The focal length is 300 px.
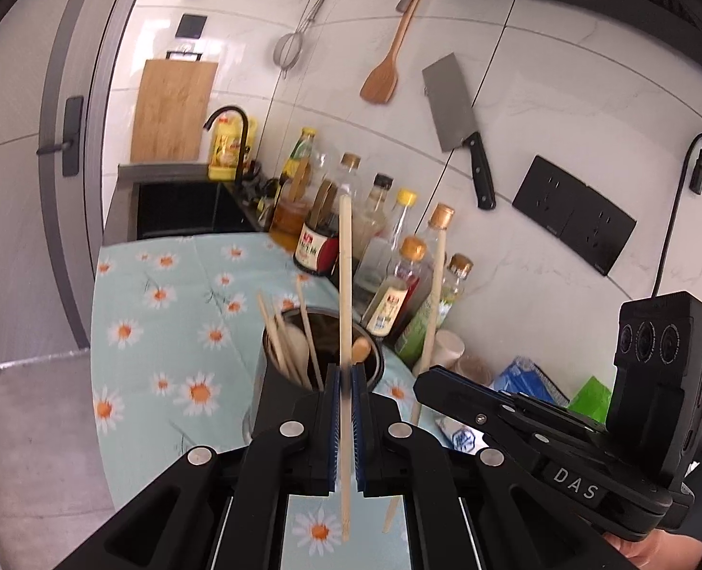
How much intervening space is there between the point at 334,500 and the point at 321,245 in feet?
1.499

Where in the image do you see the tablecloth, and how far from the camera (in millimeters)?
[164, 314], 402 millimeters

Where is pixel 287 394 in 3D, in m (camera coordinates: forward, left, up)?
(0.211, 0.048, -0.083)

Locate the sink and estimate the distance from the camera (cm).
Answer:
(179, 208), 89.3 cm

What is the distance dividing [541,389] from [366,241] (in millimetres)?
394

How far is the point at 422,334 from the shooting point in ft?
1.534

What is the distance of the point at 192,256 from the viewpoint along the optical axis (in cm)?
54.3

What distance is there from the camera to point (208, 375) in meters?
0.351

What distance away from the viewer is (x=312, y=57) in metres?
0.707

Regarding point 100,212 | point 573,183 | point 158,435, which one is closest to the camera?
point 158,435

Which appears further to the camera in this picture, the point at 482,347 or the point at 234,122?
the point at 234,122

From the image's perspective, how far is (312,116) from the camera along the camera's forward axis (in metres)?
0.738

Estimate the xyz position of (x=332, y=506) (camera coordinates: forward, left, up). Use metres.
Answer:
(0.263, 0.021, -0.247)

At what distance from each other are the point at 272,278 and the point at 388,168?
1.052ft

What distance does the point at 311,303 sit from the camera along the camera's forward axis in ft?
1.813

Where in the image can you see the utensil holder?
[322, 376]

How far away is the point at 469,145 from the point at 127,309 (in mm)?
600

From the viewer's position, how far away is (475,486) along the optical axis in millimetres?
60

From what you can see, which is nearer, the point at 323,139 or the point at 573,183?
the point at 573,183

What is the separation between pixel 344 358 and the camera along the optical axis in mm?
129
